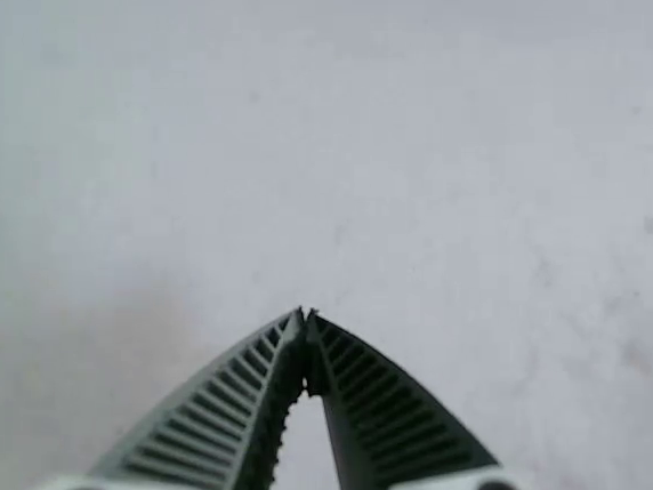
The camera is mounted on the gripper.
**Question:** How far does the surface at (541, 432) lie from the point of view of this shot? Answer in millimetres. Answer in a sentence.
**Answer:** In camera coordinates, the surface at (541, 432) has a depth of 186 mm.

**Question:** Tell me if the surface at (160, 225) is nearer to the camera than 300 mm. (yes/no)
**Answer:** yes

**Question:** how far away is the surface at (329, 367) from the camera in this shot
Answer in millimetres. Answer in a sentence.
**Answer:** By my estimate, the surface at (329, 367) is 105 mm from the camera.

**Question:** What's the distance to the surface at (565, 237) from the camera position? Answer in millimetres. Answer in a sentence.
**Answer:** Measured from the camera, the surface at (565, 237) is 216 mm away.

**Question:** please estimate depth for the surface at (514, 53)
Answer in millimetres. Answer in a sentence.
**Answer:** The camera is separated from the surface at (514, 53) by 249 mm.

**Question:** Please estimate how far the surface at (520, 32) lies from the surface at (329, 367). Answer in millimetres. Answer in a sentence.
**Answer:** The vector from the surface at (520, 32) to the surface at (329, 367) has a length of 218 mm.

